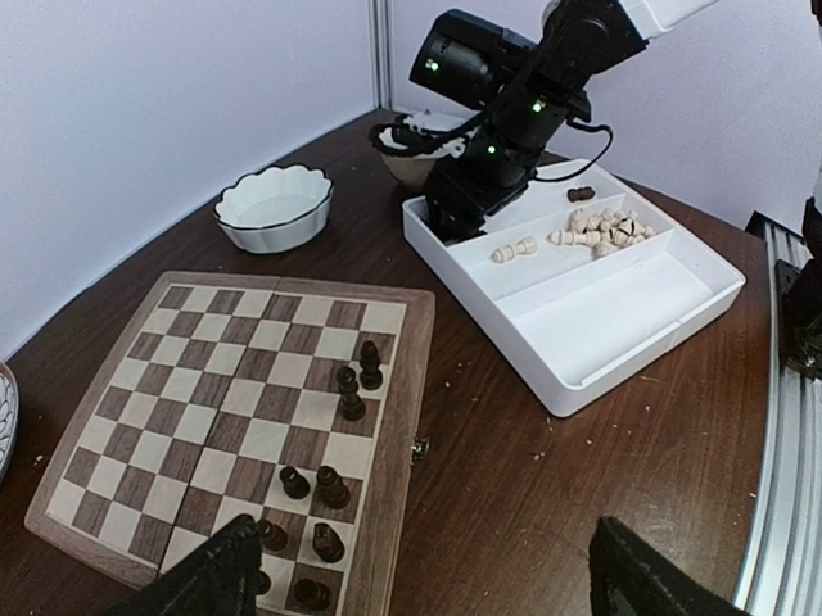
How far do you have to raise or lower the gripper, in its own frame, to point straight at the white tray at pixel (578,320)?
down: 2.7 in
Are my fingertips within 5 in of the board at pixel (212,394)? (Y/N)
N
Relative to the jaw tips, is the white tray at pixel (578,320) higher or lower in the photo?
higher
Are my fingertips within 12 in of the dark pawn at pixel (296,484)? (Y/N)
Y
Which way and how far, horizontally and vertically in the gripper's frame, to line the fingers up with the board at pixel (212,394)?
left: 6.4 in, then down: 3.5 in
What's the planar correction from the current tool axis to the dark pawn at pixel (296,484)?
left: 3.1 in, then down: 4.1 in
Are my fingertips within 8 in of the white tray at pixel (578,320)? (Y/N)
N
